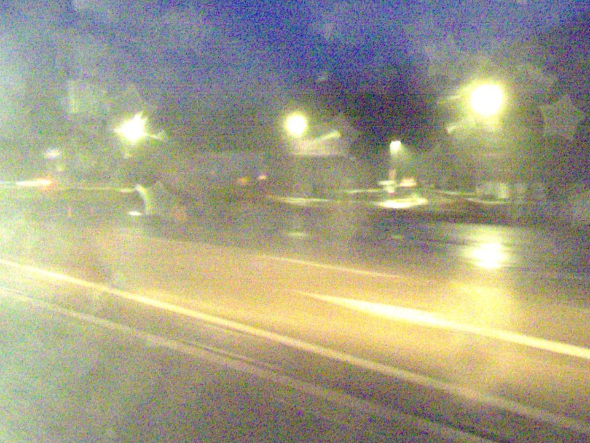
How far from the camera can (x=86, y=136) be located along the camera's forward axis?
166 ft

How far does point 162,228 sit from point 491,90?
48966mm

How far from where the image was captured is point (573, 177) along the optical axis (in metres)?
40.3

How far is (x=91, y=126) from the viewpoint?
51.3 m

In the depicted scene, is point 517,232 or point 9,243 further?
point 9,243

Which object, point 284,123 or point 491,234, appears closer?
point 491,234

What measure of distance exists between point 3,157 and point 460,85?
131ft

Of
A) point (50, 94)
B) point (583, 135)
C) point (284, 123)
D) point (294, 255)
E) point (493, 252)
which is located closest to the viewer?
point (493, 252)

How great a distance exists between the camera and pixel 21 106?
4741 cm

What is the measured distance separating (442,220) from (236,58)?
13.4m

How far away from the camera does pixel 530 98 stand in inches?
1649

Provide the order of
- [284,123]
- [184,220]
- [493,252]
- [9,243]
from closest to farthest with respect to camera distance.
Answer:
[493,252], [9,243], [184,220], [284,123]

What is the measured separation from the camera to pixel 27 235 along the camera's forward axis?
1594 cm

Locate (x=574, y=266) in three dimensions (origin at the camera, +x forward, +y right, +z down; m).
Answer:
(8.29, 3.93, 0.63)

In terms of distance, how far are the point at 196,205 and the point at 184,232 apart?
33.1ft

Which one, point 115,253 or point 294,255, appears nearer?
point 294,255

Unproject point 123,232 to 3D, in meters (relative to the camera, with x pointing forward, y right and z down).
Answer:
(15.91, -4.16, 0.24)

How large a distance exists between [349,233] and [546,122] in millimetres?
35055

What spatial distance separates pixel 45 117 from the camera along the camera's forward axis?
50347 mm

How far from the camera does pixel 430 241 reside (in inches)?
457

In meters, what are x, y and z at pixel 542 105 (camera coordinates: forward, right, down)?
(42.23, 18.01, -8.12)

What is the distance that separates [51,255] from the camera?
39.1 feet

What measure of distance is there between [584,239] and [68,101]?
46.0 meters
